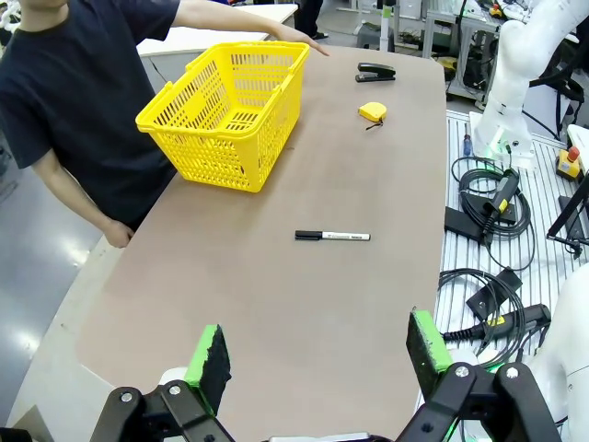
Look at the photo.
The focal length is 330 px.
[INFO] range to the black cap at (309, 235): 60.1 centimeters.
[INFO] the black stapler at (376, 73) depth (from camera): 90.7 centimeters.
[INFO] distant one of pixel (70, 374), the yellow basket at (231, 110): Pixel (70, 374).
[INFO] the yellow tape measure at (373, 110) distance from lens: 78.4 centimeters.
